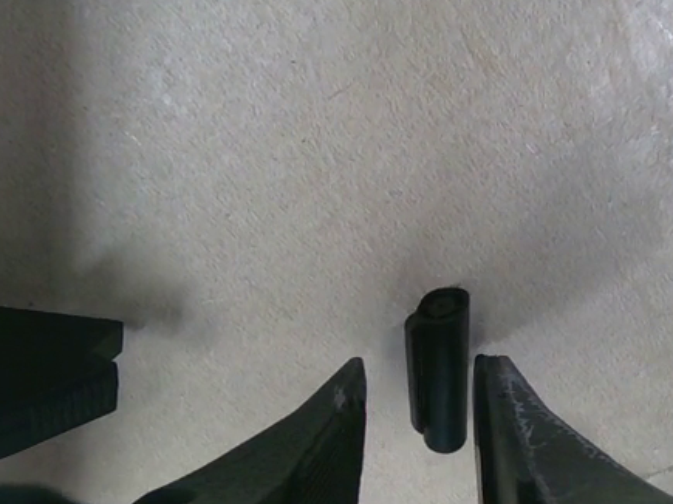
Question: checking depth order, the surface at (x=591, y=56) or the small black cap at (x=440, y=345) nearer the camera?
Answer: The surface at (x=591, y=56).

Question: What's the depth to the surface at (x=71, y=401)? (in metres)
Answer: 0.14m.

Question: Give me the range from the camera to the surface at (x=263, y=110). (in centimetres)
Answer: 14cm.

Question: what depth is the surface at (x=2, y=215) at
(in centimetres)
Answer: 16cm.

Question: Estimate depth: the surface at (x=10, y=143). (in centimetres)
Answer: 15cm.

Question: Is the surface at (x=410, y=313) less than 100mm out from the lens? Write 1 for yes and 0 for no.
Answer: 0

